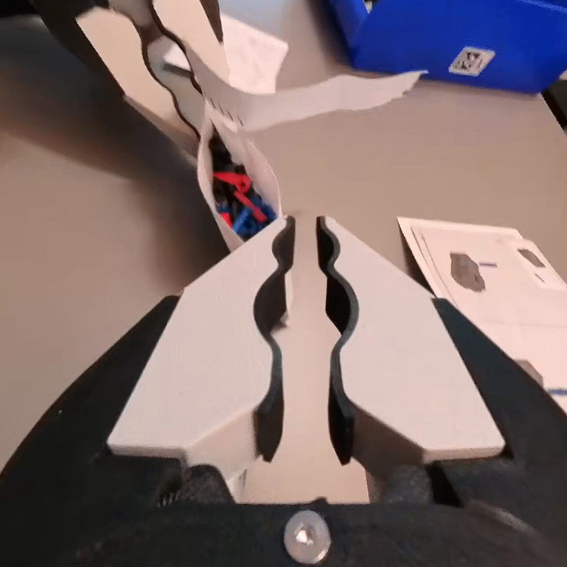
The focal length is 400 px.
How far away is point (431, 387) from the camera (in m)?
0.073

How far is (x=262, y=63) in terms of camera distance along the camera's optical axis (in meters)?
0.351

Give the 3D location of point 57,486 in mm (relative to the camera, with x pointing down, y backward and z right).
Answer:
(29, -63, -32)

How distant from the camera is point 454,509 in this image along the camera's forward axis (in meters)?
0.054

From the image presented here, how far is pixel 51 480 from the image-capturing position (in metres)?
0.063

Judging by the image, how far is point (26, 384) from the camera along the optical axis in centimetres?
21.2

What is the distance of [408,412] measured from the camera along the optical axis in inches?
2.74

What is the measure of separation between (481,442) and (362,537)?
0.086ft

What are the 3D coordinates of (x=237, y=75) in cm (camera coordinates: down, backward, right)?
(-18.0, -33.5, -3.7)

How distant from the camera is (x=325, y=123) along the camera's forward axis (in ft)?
1.142

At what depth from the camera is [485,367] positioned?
76mm

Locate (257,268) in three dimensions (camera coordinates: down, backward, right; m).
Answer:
(-0.005, -0.105, -0.006)

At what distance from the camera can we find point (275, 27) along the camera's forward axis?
1.264 feet
